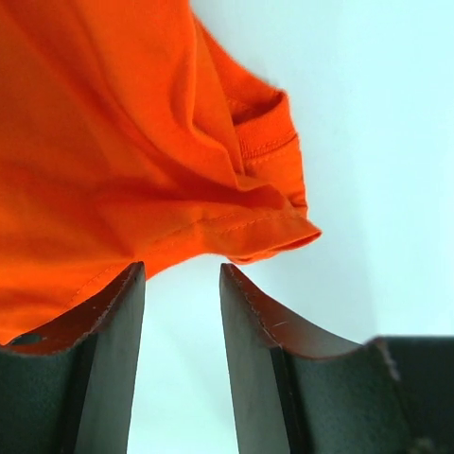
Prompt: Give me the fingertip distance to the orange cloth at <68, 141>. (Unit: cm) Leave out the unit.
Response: 7.9

